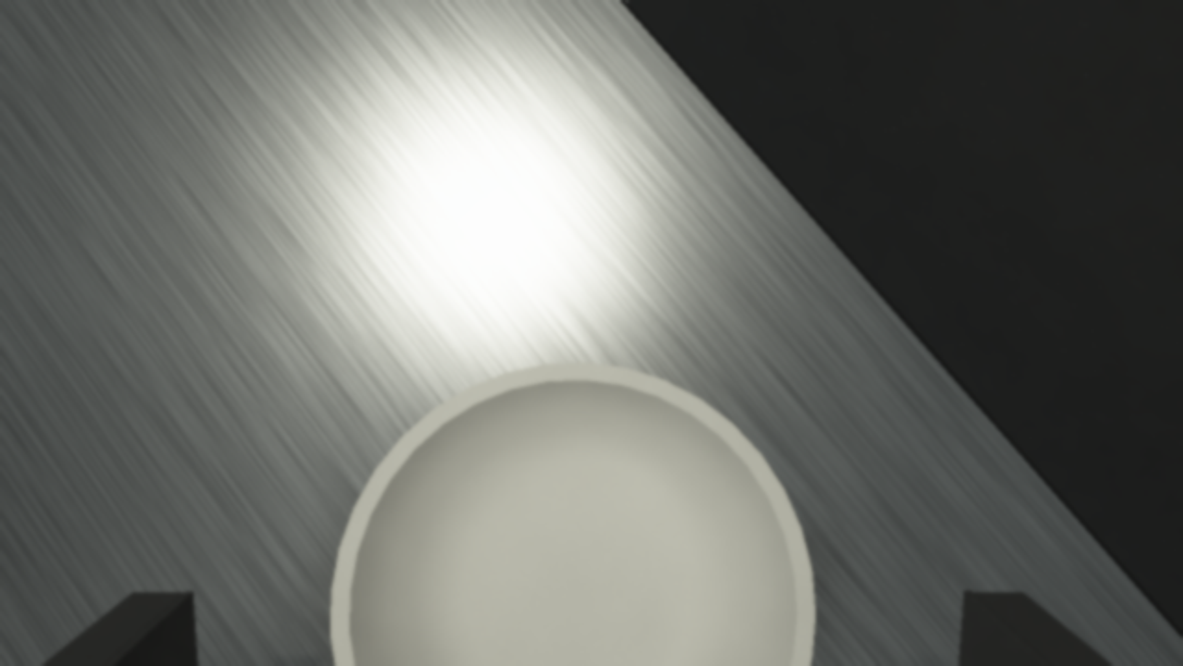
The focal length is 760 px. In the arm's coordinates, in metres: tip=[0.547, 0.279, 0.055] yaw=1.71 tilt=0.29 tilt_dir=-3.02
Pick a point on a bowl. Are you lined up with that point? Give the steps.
Bowl: pixel (573, 535)
Going straight down, the gripper lands at: (580, 593)
Gap right in the picture ≈ -0.002 m
Gap up in the picture ≈ 0.010 m
Picture right, in the arm's axes = (cos(yaw), sin(yaw)) = (cos(1.71), sin(1.71)) = (-0.139, 0.990)
Picture up, in the arm's axes = (-sin(yaw), cos(yaw)) = (-0.990, -0.139)
Move = gap right × picture right + gap up × picture up = -0.002 × (-0.139, 0.990) + 0.010 × (-0.990, -0.139) = (-0.010, -0.003) m
Goal = tip + move = (0.547, 0.279) + (-0.010, -0.003) = (0.537, 0.276) m
Length of the move = √((-0.010)² + (-0.003)²) = 0.010 m
Lined up (within 0.02 m)? 0.010 < 0.02, so yes
